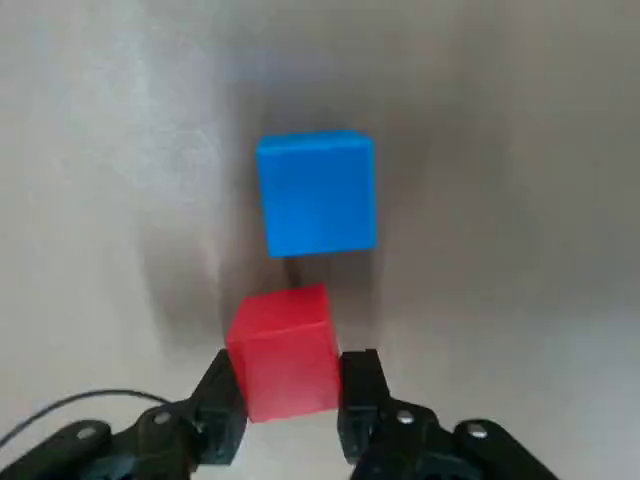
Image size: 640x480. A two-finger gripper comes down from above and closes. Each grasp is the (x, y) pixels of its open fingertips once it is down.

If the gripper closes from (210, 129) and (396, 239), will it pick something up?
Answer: Yes

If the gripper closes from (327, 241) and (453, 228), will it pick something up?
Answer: No

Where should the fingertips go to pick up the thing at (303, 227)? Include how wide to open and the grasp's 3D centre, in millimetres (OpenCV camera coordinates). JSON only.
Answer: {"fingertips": [[233, 189], [389, 177]], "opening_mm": 58, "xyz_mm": [-4, -22, 143]}

